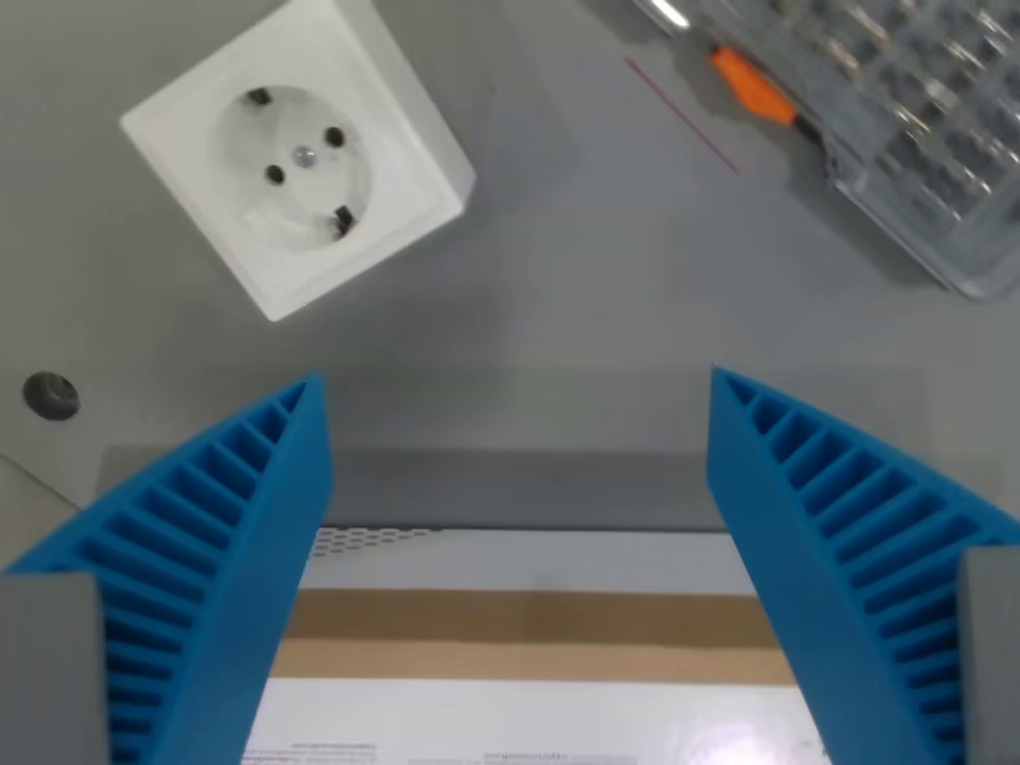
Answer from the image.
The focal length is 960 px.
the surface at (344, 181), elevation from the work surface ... 3.4 cm.
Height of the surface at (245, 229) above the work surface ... 4.9 cm.
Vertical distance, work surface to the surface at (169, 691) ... 21.2 cm.
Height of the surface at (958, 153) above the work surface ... 1.8 cm.
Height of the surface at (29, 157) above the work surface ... 0.0 cm.
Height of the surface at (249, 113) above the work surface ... 4.0 cm.
